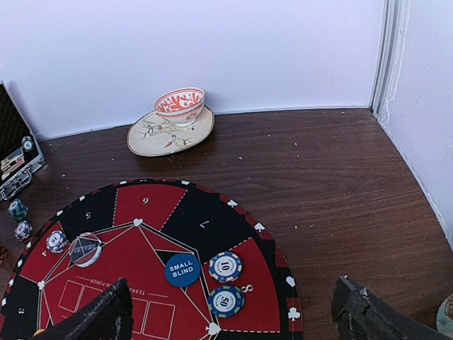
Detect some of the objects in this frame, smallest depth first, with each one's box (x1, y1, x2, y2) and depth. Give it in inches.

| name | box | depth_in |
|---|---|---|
| blue poker chip | [208, 285, 245, 318] | 9.9 |
| blue poker chip | [209, 251, 243, 283] | 11.1 |
| blue poker chip | [165, 254, 201, 288] | 11.4 |
| blue poker chip | [46, 230, 69, 254] | 12.6 |
| red black poker mat | [0, 179, 303, 340] | 13.9 |
| beige floral plate | [127, 106, 214, 157] | 20.3 |
| white orange bowl | [154, 87, 205, 127] | 21.7 |

